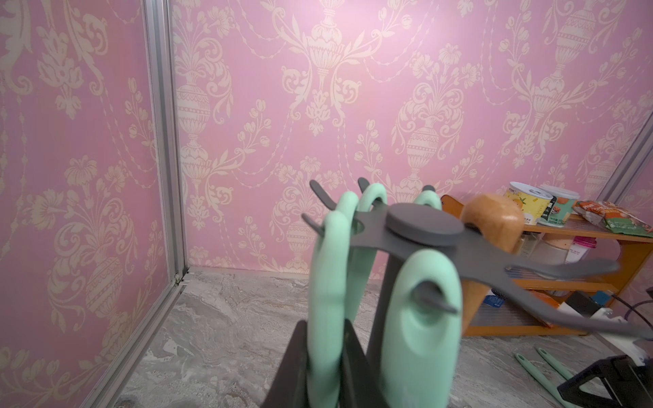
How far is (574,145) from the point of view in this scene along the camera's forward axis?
0.616m

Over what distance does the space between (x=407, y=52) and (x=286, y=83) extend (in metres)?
0.275

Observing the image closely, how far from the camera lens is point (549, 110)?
57.6 cm

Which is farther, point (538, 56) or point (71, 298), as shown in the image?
point (538, 56)

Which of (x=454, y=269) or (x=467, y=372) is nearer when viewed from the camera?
(x=454, y=269)

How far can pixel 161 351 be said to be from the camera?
419mm

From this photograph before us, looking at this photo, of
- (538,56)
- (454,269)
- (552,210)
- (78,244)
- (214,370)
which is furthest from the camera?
(538,56)

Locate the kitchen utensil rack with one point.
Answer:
[423, 226]

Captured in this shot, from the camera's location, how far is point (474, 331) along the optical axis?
1.837 feet

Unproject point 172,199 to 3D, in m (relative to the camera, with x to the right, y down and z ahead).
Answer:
(-0.365, -0.002, 0.552)

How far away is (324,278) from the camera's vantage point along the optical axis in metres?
0.071

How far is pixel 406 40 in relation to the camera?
0.497 m

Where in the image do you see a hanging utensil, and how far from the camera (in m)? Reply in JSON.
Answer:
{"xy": [327, 282], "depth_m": 0.071}

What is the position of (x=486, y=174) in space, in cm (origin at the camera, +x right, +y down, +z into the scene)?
(44.3, -6.7, 62.6)

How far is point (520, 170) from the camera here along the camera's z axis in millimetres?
630

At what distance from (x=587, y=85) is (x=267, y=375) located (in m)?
0.946

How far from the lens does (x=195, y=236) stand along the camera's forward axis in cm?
62.3

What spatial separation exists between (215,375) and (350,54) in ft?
2.107

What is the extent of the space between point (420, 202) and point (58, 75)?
1.431 feet
